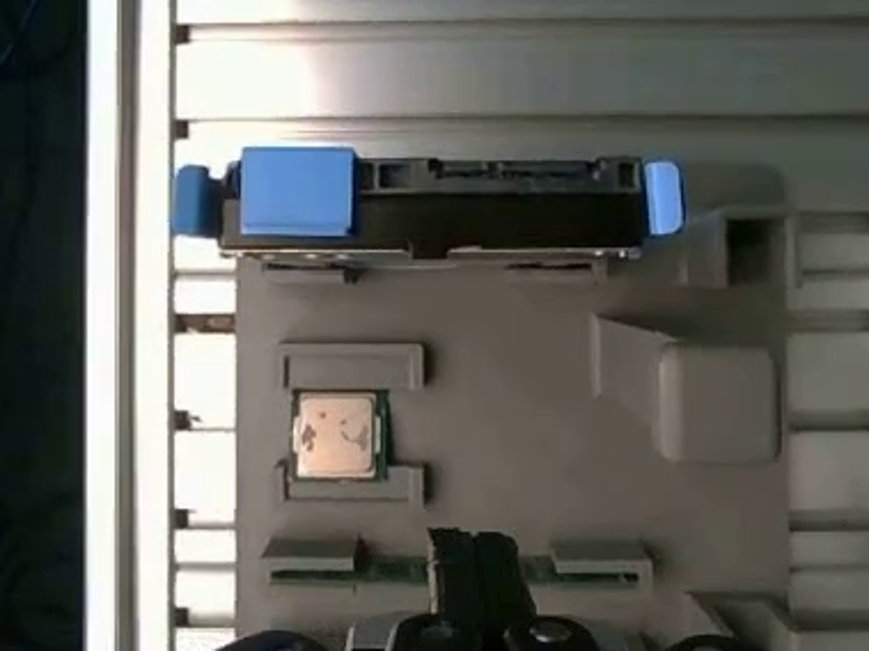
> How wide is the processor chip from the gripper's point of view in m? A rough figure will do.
0.03
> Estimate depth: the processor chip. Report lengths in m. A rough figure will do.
0.35
